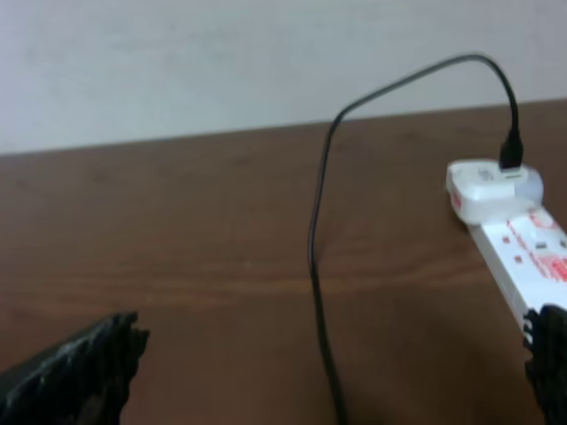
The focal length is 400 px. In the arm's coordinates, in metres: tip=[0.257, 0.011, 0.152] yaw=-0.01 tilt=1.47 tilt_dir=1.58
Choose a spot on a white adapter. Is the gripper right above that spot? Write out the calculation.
White adapter: pixel (495, 193)
Spot straight below the gripper: below the picture
Offset right in the picture ≈ 0.126 m
Offset up in the picture ≈ 0.218 m
Picture right, in the arm's axes = (cos(yaw), sin(yaw)) = (cos(-0.01), sin(-0.01)) = (1.000, -0.010)
Picture up, in the arm's axes = (-sin(yaw), cos(yaw)) = (0.010, 1.000)
Move = offset right × picture right + offset up × picture up = 0.126 × (1.000, -0.010) + 0.218 × (0.010, 1.000) = (0.128, 0.217) m
Goal = tip + move = (0.257, 0.011) + (0.128, 0.217) = (0.385, 0.228) m
Length of the move = √(0.128² + 0.217²) = 0.252 m
Lined up (within 0.02 m)? 0.252 ≥ 0.02, so no
